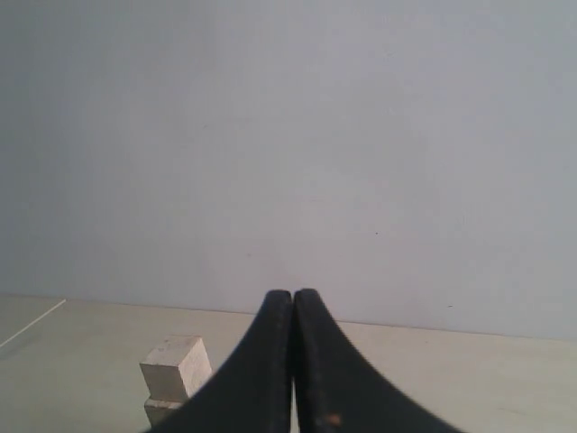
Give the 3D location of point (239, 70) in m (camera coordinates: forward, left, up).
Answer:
(0.631, 0.067, 0.182)

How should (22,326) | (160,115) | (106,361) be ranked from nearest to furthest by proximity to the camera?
(160,115)
(106,361)
(22,326)

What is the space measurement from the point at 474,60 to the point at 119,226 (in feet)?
2.185

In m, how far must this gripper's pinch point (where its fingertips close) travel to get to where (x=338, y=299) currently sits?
0.641

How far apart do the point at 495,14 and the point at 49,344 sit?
0.913m

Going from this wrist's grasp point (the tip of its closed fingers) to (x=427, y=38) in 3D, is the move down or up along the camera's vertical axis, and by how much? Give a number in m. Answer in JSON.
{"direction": "up", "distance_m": 0.224}

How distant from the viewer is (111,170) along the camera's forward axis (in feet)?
2.610

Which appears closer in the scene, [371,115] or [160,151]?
[371,115]

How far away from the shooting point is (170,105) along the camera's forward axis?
0.695 meters

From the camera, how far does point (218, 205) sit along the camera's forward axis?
743 mm

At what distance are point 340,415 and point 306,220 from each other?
24.85 inches

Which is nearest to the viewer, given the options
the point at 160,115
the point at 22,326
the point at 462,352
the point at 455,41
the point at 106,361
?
the point at 455,41

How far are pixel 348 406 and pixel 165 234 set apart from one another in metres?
0.785

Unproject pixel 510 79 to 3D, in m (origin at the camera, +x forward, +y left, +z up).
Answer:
(0.516, -0.258, 0.137)

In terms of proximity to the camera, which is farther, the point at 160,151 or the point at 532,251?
the point at 160,151

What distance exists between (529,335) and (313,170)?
38.8 centimetres

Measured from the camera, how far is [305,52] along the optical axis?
23.13 inches

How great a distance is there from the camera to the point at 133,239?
85.4cm

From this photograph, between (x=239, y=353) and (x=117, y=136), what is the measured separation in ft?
2.430

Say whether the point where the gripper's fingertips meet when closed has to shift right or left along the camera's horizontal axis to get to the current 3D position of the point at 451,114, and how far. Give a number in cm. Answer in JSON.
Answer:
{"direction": "right", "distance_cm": 20.3}

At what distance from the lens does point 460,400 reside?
22.03 inches

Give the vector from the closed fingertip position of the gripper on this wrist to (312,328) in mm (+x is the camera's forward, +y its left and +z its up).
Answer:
(-27, -4, 6)

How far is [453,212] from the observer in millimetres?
605

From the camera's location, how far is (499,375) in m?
0.586

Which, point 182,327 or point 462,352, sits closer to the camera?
point 462,352

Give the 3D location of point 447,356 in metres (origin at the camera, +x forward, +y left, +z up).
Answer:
(0.635, -0.228, -0.223)

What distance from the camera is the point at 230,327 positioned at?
797 mm
